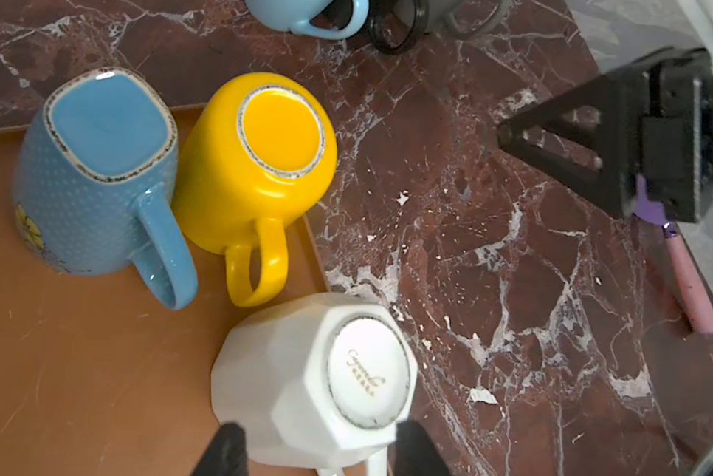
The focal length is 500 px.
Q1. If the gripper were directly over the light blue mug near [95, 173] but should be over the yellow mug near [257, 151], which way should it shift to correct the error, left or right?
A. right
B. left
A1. A. right

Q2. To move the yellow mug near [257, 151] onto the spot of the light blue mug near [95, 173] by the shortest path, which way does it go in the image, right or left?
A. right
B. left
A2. B. left

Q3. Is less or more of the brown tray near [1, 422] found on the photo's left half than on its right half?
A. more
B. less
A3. A. more

